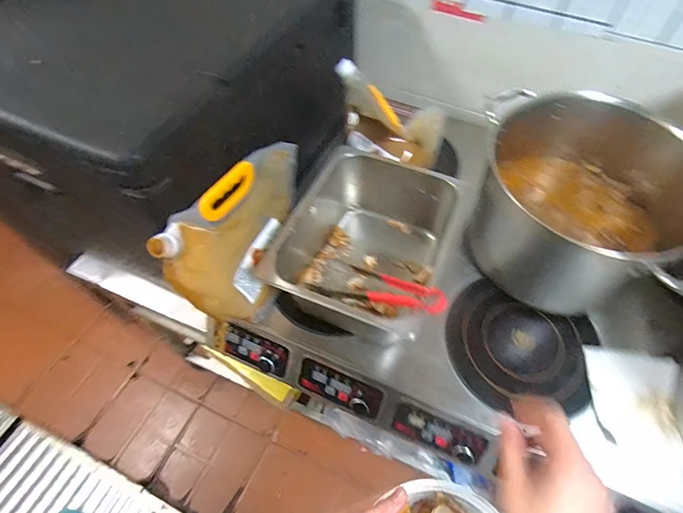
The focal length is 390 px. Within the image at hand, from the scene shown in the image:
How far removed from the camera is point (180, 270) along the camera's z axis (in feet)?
1.812

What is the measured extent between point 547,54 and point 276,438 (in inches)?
55.67

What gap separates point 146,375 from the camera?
1.529 m

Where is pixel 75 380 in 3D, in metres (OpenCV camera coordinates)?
(-0.988, 0.465, 1.539)

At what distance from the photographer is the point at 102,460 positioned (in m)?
1.380

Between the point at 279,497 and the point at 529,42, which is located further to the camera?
the point at 279,497

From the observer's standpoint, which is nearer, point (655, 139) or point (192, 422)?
point (655, 139)

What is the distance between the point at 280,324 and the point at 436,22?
77.3 centimetres

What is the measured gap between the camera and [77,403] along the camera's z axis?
1.498 meters

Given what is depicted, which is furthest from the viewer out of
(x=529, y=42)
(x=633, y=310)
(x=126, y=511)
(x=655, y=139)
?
(x=126, y=511)

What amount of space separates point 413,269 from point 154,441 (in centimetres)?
119.9

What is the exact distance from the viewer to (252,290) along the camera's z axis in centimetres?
67.9

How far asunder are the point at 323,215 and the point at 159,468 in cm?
117.4

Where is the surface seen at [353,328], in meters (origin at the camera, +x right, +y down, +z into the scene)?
(0.023, 0.126, 0.682)

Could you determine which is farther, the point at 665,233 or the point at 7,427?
the point at 7,427

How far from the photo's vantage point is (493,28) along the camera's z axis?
85.2 cm

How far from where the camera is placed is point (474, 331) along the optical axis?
2.294 ft

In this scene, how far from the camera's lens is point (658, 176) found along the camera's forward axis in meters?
0.692

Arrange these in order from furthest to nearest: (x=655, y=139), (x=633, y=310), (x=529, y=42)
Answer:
(x=529, y=42) → (x=633, y=310) → (x=655, y=139)

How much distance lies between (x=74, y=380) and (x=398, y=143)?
1.500 m

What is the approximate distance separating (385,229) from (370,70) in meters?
0.492

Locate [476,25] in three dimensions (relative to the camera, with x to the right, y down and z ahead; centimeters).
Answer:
(30.9, -52.7, 86.7)

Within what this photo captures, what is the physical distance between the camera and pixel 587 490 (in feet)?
0.912
